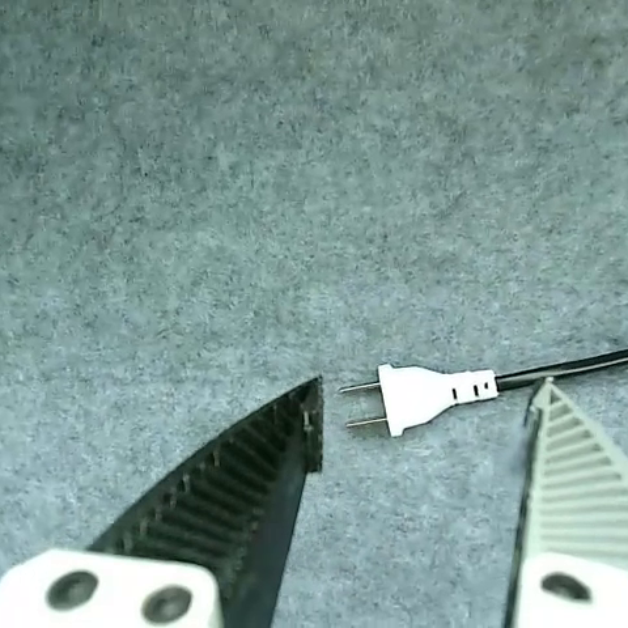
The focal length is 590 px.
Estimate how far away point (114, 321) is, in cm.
22.2
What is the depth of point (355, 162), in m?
0.197
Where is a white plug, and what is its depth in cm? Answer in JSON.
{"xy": [418, 393], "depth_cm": 19.8}
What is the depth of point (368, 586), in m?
0.227
